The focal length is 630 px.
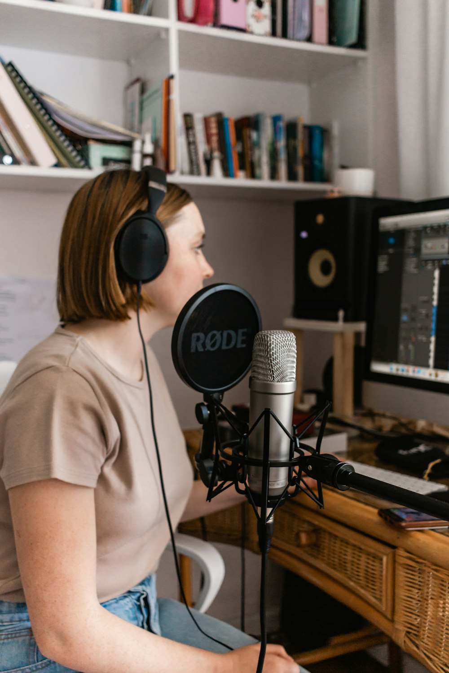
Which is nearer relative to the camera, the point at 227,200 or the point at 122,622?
the point at 122,622

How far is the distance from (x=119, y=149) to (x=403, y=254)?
76 cm

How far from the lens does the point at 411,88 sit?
166 cm

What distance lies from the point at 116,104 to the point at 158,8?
31 cm

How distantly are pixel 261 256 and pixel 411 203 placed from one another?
2.55 ft

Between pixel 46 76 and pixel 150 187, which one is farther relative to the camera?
pixel 46 76

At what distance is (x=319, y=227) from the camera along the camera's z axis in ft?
5.53

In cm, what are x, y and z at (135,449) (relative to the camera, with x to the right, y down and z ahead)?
(-14, 18, 102)

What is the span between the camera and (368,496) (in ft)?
3.55

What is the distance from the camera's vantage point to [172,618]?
1.17m

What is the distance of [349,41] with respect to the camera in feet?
5.89

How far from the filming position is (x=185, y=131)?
171 cm

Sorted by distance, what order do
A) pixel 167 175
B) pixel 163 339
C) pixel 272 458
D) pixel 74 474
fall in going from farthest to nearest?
pixel 163 339 → pixel 167 175 → pixel 74 474 → pixel 272 458

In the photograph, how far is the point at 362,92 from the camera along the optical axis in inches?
73.8

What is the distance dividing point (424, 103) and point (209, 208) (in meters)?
0.69

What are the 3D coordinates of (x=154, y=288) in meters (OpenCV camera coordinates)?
(-0.13, -0.09, 1.12)

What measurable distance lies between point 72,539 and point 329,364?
1.18 meters

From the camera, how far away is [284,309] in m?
2.14

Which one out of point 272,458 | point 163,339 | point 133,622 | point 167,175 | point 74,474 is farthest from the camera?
point 163,339

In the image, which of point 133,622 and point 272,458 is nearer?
point 272,458

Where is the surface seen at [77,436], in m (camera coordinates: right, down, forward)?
(-0.21, 0.14, 0.89)

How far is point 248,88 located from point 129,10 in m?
0.52

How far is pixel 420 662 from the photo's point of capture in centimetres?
94
